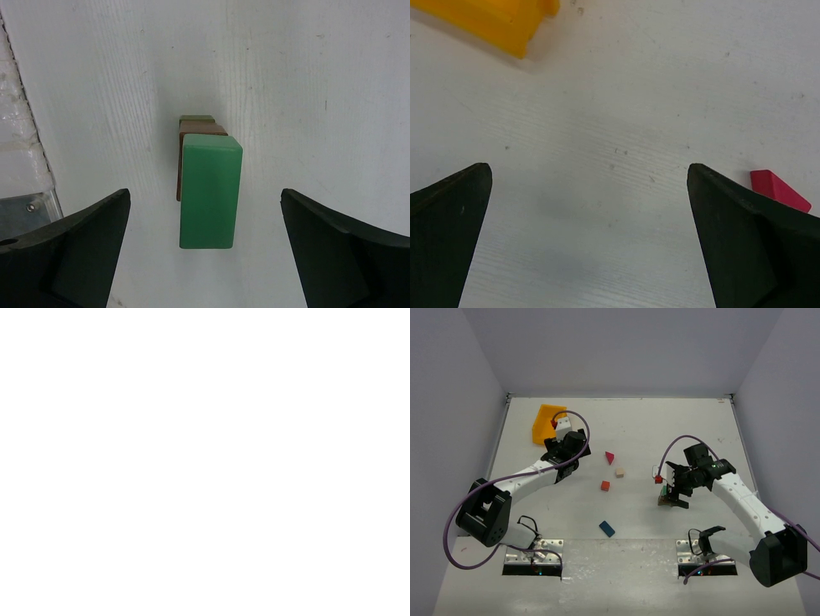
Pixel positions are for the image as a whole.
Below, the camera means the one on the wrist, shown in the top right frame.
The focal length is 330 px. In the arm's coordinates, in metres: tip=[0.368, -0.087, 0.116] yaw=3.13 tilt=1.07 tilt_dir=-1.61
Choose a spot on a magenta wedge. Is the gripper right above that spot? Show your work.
Magenta wedge: at (779, 190)
Where the gripper would land: (584, 195)
Error right in the picture ≈ 0.145 m
Error up in the picture ≈ 0.002 m
Picture right, in the arm's axes = (cos(yaw), sin(yaw)) = (cos(3.13), sin(3.13)) = (-1.000, 0.012)
Picture up, in the arm's axes = (-sin(yaw), cos(yaw)) = (-0.012, -1.000)
Move = error right × picture right + error up × picture up = 0.145 × (-1.000, 0.012) + 0.002 × (-0.012, -1.000) = (-0.145, 0.000) m
Target = tip + move = (0.368, -0.087) + (-0.145, 0.000) = (0.223, -0.087) m
Length of the move = √((-0.145)² + 0.000²) = 0.145 m
Lined up (within 0.02 m)? 0.145 ≥ 0.02, so no
